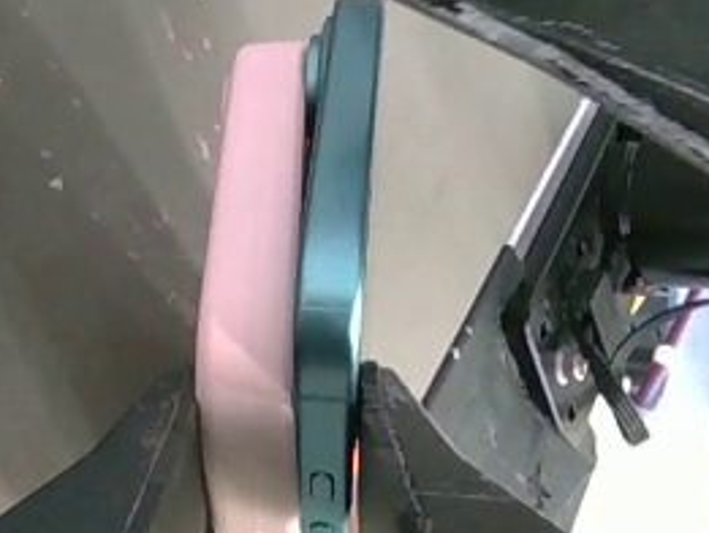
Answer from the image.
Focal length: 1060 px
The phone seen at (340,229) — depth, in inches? 4.8 inches
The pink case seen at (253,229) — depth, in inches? 5.0 inches
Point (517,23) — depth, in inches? 5.1 inches
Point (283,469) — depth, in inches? 5.1 inches
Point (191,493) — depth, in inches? 4.7 inches
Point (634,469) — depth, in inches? 18.3 inches
